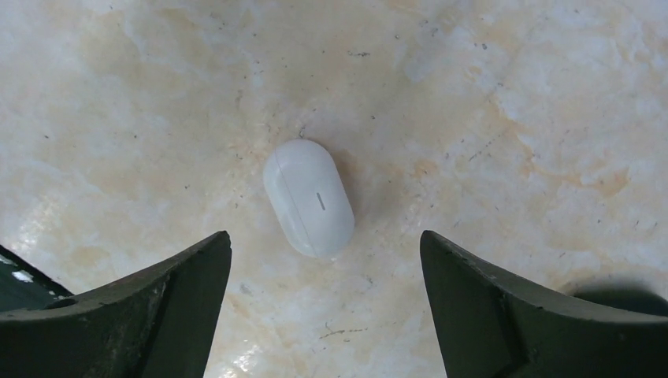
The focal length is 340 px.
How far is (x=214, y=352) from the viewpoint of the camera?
23.0 cm

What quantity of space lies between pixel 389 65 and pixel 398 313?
0.499 feet

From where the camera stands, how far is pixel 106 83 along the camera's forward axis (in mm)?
186

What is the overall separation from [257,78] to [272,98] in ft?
0.043

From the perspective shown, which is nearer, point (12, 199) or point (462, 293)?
point (462, 293)

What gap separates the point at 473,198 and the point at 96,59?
0.225 meters

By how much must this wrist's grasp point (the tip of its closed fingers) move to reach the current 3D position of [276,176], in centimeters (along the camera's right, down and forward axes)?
(-2.9, -2.9, 4.8)

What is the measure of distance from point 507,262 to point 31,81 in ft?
0.970

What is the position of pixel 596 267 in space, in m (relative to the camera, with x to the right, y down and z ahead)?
(0.166, 0.048, 0.212)

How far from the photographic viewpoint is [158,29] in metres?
0.179

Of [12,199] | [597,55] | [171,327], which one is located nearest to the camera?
[171,327]

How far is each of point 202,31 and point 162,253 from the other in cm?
13.4

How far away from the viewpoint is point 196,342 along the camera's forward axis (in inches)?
4.34

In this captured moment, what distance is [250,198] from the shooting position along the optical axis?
0.202 metres

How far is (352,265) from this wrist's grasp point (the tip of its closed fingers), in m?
0.071

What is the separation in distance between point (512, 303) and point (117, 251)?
222 millimetres

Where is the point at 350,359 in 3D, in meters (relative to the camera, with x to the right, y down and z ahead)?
(0.011, 0.114, 0.230)

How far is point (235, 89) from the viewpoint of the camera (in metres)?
0.186

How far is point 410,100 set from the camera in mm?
187

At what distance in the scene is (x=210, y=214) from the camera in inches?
8.06

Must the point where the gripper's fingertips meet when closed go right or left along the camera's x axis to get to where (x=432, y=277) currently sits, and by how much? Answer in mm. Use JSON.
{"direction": "right", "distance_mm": 42}

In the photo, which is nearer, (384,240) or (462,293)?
(462,293)

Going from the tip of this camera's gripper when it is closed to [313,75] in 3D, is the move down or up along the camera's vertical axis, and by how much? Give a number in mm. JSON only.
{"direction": "up", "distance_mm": 83}

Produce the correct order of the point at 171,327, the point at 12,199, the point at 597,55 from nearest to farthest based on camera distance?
1. the point at 171,327
2. the point at 597,55
3. the point at 12,199

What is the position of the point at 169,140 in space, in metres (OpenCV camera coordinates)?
(-0.094, -0.029, 0.194)

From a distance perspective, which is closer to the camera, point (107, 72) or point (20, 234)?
point (107, 72)

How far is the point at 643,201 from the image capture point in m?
0.201
